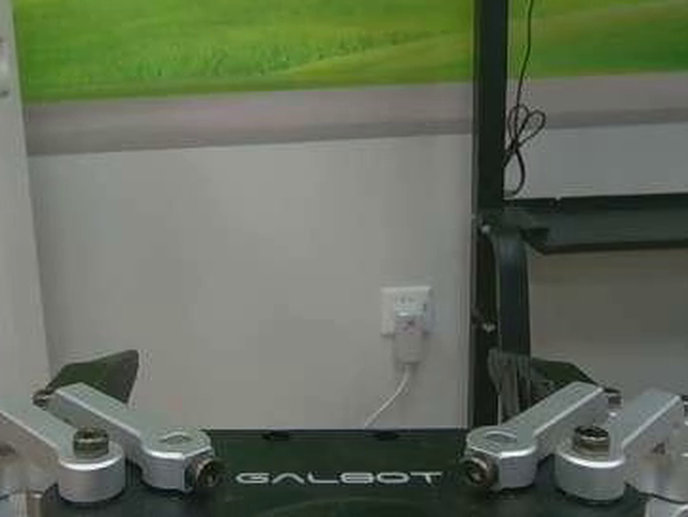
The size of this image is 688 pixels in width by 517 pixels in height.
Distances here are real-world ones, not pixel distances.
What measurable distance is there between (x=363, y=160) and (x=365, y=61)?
0.159m

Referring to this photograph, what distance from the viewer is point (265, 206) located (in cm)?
122.2

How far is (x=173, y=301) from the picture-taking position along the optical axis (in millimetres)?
1250

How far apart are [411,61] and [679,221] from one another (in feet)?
1.497

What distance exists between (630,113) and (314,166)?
1.727ft

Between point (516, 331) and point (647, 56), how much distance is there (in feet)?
1.732

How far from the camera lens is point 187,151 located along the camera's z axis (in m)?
1.179

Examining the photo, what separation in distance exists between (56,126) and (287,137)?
1.211 ft

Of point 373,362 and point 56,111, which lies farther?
point 373,362

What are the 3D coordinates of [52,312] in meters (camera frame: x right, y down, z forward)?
(-0.487, 0.091, 1.225)

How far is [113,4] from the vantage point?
1097mm

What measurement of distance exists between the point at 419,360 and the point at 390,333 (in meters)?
0.076

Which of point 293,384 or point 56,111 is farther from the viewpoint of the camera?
point 293,384

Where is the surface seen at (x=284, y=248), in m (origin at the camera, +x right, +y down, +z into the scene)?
(-0.101, -0.018, 1.247)

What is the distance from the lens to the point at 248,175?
3.949ft

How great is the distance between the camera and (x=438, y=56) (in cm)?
118.7

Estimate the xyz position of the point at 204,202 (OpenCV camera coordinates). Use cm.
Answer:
(-22.8, -9.2, 120.7)

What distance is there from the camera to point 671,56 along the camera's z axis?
123.7cm

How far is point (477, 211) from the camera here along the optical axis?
1.135 metres

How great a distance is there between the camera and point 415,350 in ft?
4.244

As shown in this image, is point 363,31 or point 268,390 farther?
point 268,390
